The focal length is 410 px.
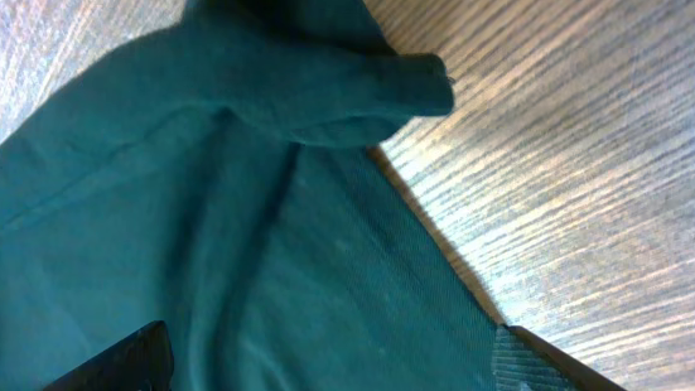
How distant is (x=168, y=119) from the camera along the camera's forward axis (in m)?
0.166

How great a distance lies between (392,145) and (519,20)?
0.053 m

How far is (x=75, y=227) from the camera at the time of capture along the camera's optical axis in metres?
0.223

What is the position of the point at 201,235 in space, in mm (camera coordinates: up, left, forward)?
(-18, 67, 187)

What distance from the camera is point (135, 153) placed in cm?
18.2

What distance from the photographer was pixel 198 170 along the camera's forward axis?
173 mm

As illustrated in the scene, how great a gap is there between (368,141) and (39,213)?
0.207 metres

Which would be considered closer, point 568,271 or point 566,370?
point 566,370

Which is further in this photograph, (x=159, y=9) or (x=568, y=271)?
(x=159, y=9)

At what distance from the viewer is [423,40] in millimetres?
126

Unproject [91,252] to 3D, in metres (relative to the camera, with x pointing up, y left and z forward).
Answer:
(-0.032, 0.142, 0.224)

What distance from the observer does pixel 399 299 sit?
0.530 ft

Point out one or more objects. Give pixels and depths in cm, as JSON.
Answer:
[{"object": "shirt fabric", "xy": [257, 245], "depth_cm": 17.8}]

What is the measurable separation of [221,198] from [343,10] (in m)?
0.092

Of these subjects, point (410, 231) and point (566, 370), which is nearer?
point (566, 370)

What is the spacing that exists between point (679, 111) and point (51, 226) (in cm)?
29.1

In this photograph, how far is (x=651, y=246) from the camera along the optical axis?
12.3 centimetres

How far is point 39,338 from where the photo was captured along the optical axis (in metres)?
0.281
